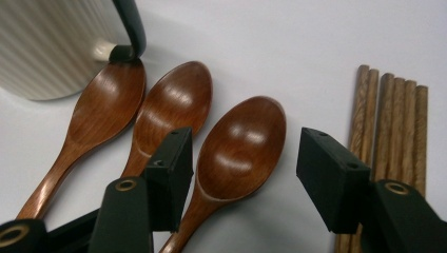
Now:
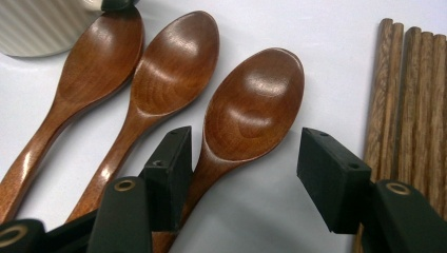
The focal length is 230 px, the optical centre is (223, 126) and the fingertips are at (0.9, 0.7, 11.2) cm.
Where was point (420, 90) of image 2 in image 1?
[392, 132]
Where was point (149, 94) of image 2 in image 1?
[149, 136]
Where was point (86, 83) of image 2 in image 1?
[93, 125]
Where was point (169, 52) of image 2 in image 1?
[167, 97]
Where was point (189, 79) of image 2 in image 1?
[185, 122]
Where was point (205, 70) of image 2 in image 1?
[199, 114]
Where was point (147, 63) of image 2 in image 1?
[148, 107]
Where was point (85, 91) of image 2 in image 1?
[92, 132]
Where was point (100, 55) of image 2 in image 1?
[106, 98]
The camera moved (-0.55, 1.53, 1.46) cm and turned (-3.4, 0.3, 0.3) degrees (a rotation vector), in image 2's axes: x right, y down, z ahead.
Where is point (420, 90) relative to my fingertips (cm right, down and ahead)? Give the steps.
Match in image 1: (392, 132)
Lens distortion: small
Without the rotation = (392, 132) rotated by (3.4, -0.3, -0.3) degrees = (390, 117)
Parallax in x = 390 - 420 = -30 px
Pixels from centre = 390 - 223 = 167 px
Depth = (focal length × move right - pixels from centre × move ahead) / parallax = (230 × (-0.55) - 167 × 1.46) / (-30) = (-126.5 - 243.82) / (-30) = -370.32 / (-30) = 12.3 cm
Right of the camera = (x - centre x) × depth / focal length = (420 - 223) × 12.3 / 230 = 10.5 cm
Down from the camera = (y - centre y) × depth / focal length = (90 - 126) × 12.3 / 230 = -1.9 cm
From the fingertips = (right, down, depth) - fingertips = (10.5, -1.9, 12.3) - (0.9, 0.7, 11.2) = (9.6, -2.6, 1.1) cm
If I closed now, would that point be between the fingertips? no
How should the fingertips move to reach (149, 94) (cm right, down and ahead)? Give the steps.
Match in image 1: (149, 136)
Lens distortion: small
Without the rotation = (149, 136) rotated by (3.4, -0.3, -0.3) degrees = (148, 123)
Parallax in y = 123 - 94 = 29 px
Pixels from centre = 123 - 126 = -3 px
Depth = (focal length × move down - pixels from centre × move ahead) / parallax = (230 × 1.53 - (-3) × 1.46) / 29 = (351.9 - (-4.38)) / 29 = 356.28 / 29 = 12.3 cm
Right of the camera = (x - centre x) × depth / focal length = (149 - 223) × 12.3 / 230 = -4.0 cm
Down from the camera = (y - centre y) × depth / focal length = (94 - 126) × 12.3 / 230 = -1.7 cm
From the fingertips = (right, down, depth) - fingertips = (-4.0, -1.7, 12.3) - (0.9, 0.7, 11.2) = (-4.9, -2.4, 1.1) cm
If I closed now, would that point be between the fingertips? no
